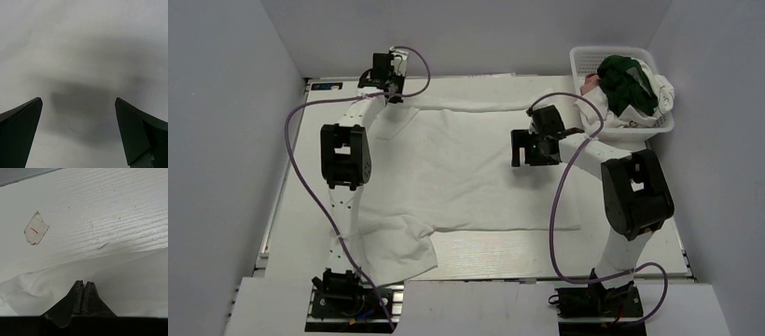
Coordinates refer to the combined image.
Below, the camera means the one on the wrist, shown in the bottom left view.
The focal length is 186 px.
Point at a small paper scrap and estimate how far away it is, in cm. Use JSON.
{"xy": [36, 228], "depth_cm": 18.5}
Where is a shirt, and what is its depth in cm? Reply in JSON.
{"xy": [157, 278], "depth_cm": 16.9}
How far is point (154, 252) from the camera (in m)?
0.168
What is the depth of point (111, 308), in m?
0.176
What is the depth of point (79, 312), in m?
0.085
